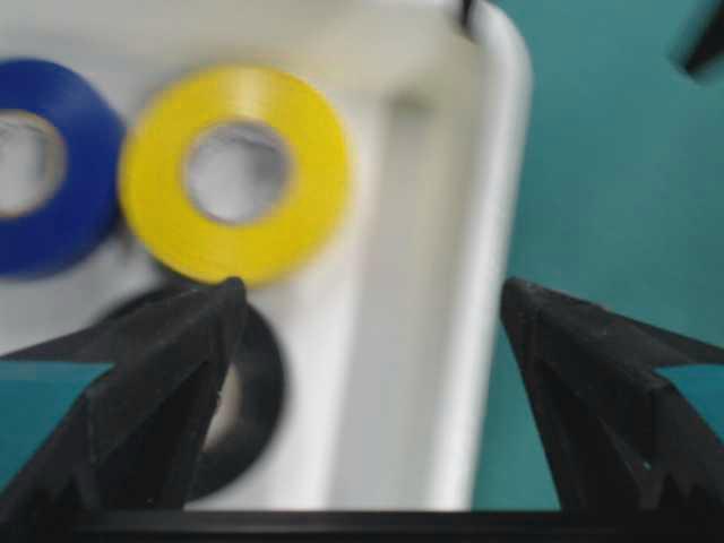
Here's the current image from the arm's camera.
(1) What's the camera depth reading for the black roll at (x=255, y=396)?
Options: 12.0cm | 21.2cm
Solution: 21.2cm
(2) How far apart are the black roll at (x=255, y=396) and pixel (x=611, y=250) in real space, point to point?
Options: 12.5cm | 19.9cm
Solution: 12.5cm
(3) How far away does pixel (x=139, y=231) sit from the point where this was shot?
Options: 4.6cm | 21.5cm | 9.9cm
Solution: 21.5cm
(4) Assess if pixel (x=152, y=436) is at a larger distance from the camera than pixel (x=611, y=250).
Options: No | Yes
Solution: No
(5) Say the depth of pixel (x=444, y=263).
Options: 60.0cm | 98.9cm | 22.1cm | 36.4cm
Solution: 22.1cm
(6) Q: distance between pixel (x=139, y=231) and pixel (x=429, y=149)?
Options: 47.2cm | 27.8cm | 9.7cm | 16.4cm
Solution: 9.7cm
